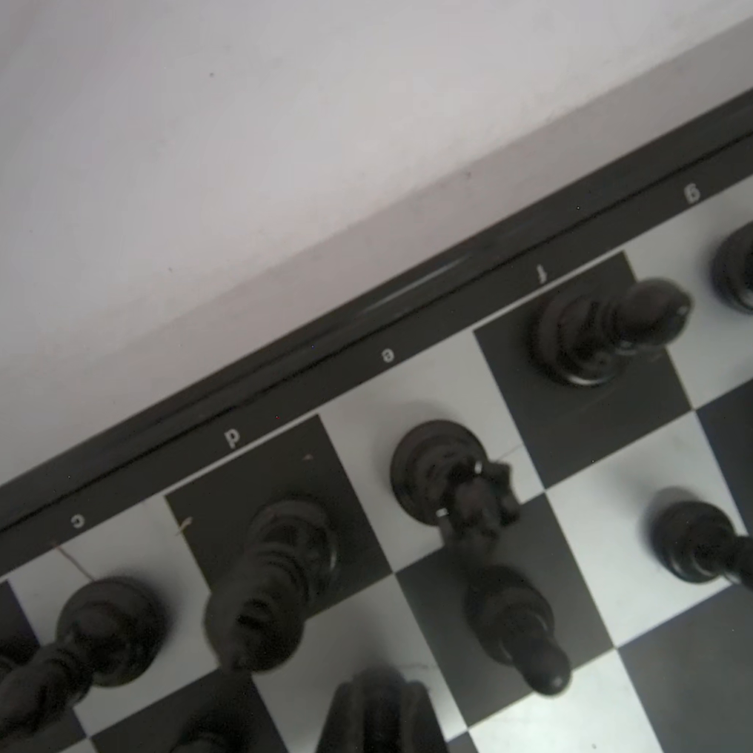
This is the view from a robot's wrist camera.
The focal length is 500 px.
### Would the centre of the photo get closer to the small black plastic pawn at (510, 611) if the small black plastic pawn at (510, 611) were nudged slightly leftward?
yes

### If this photo were printed on thin paper and viewed from the front, which side would the small black plastic pawn at (510, 611) be on, right or left?
right

